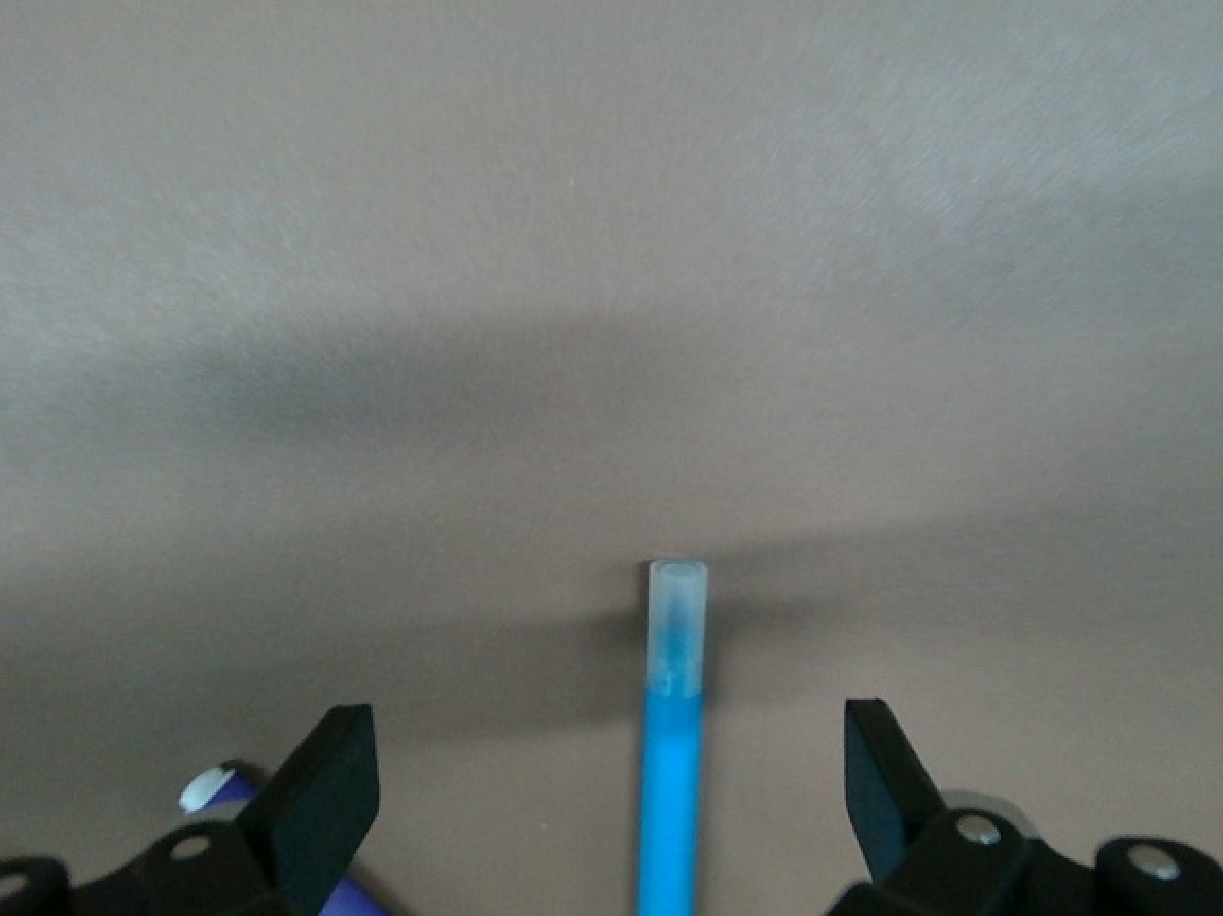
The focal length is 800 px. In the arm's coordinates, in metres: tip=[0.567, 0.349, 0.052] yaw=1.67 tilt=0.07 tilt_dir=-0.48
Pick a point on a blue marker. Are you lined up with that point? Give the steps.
Blue marker: pixel (680, 585)
Going straight down, the gripper lands at: (629, 609)
Gap right in the image ≈ 0.014 m
Gap up in the image ≈ 0.009 m
Image right, in the arm's axes = (cos(yaw), sin(yaw)) = (cos(1.67), sin(1.67)) = (-0.099, 0.995)
Image up, in the arm's axes = (-sin(yaw), cos(yaw)) = (-0.995, -0.099)
Move = gap right × image right + gap up × image up = 0.014 × (-0.099, 0.995) + 0.009 × (-0.995, -0.099) = (-0.010, 0.013) m
Goal = tip + move = (0.567, 0.349) + (-0.010, 0.013) = (0.557, 0.362) m
Distance to move = √((-0.010)² + 0.013²) = 0.016 m
Lined up (within 0.02 m)? 0.016 < 0.02, so yes
